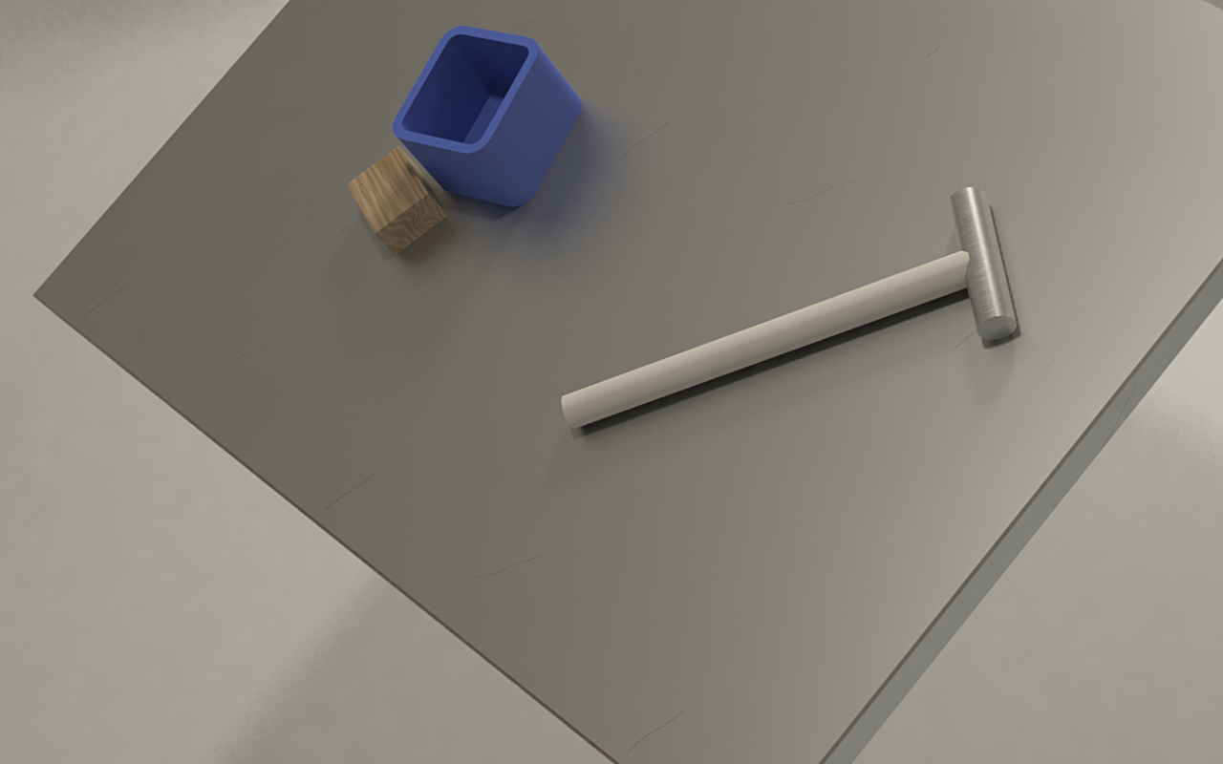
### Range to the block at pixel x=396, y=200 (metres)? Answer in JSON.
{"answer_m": 2.07}

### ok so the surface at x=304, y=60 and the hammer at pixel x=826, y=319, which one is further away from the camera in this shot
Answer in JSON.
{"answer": "surface at x=304, y=60"}

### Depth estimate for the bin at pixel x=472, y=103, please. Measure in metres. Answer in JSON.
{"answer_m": 2.11}

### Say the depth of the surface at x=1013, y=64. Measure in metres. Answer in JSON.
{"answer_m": 1.91}

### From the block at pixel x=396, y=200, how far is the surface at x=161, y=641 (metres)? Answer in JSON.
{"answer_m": 1.15}

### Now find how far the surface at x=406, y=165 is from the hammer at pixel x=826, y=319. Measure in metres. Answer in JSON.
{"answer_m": 0.41}

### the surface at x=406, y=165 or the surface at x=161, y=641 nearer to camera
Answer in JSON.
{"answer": "surface at x=406, y=165"}

